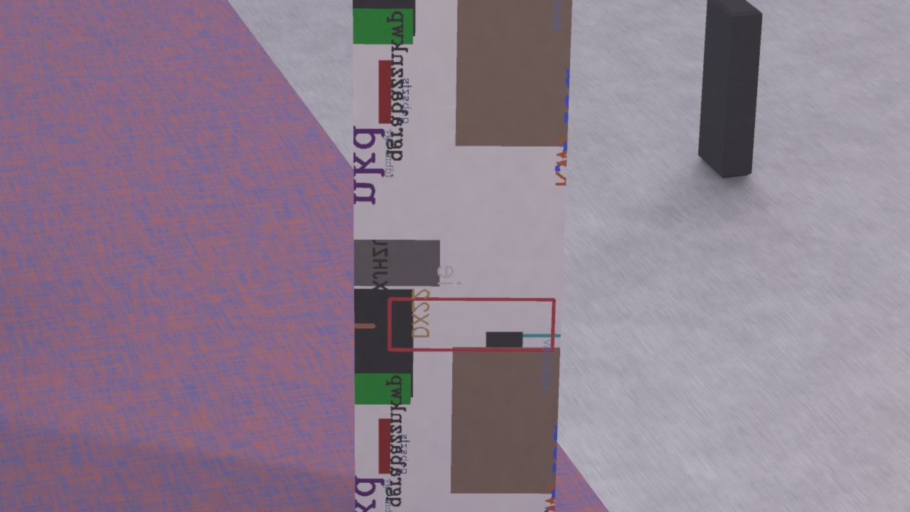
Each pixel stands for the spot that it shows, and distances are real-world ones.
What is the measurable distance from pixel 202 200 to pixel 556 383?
494mm

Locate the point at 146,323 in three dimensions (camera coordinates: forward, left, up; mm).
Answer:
(1022, 127, -28)

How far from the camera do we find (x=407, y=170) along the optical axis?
0.642 metres

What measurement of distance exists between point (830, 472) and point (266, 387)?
1479mm

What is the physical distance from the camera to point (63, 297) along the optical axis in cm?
104.4

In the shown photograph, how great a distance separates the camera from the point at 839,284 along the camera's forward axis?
2.759 metres

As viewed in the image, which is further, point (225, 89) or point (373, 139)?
point (225, 89)

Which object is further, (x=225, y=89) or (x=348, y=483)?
(x=225, y=89)

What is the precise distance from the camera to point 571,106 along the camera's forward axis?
3.236 m

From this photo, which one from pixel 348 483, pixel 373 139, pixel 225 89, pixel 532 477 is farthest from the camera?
pixel 225 89

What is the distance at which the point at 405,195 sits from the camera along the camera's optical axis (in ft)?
2.116

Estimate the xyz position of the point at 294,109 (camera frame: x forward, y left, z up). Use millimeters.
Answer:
(1241, 80, 73)

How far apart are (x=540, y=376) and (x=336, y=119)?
252.9 centimetres

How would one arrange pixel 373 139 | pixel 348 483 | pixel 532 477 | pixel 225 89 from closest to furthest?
1. pixel 373 139
2. pixel 532 477
3. pixel 348 483
4. pixel 225 89

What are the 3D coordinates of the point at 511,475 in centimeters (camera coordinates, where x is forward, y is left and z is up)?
(68.1, -1.5, -6.0)

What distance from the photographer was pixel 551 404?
671 millimetres

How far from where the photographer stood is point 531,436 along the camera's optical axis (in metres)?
0.676

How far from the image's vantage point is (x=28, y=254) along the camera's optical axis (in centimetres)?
108.2

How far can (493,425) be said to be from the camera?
0.674 meters

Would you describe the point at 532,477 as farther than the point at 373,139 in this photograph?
Yes

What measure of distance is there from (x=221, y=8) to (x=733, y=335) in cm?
135.2

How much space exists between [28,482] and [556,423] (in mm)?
296

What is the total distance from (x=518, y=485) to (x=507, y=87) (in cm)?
11.7
